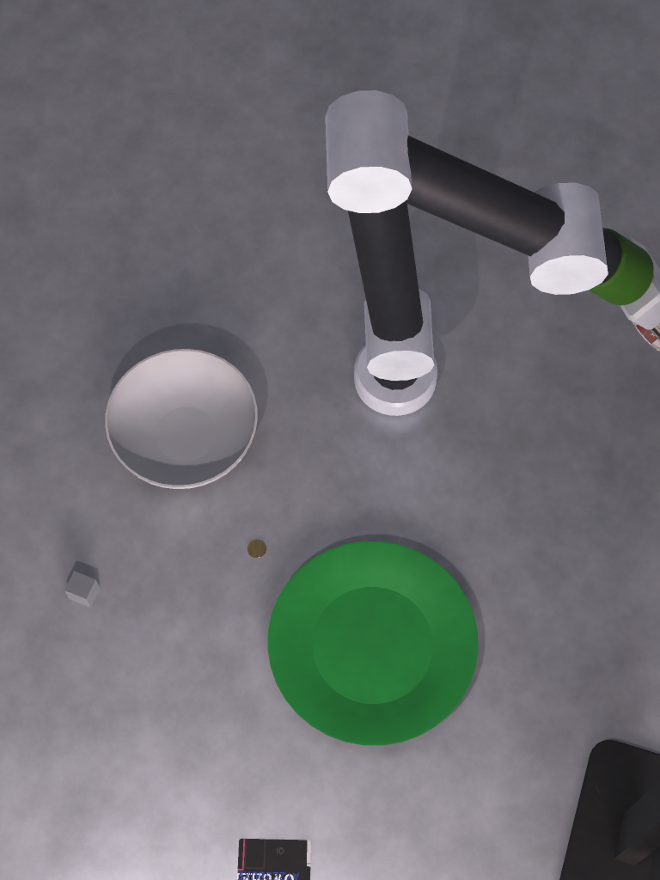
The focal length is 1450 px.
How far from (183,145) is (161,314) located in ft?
0.923

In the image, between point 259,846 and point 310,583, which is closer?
point 259,846

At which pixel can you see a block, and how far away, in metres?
[82,589], 1.821 metres

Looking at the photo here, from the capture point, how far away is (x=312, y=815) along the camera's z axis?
1743mm

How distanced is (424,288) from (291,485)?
0.350 meters

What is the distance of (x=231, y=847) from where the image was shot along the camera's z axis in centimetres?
172.8

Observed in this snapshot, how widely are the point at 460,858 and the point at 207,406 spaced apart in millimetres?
670

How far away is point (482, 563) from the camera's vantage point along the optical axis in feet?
6.134

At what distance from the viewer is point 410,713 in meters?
1.779

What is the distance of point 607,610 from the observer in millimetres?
1844

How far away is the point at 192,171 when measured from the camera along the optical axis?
2114 millimetres

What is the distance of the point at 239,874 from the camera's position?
1.714 meters

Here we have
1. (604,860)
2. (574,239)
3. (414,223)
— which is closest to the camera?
(574,239)

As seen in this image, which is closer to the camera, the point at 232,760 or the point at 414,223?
the point at 232,760

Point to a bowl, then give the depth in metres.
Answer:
(181, 418), 1.949 metres

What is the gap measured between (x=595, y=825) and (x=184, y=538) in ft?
2.048

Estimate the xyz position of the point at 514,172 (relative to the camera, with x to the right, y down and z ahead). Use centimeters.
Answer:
(26.8, -38.9, 211.1)

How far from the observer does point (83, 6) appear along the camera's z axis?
223.6 centimetres

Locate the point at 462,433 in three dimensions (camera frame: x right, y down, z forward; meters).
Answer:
(0.178, -0.009, 1.944)
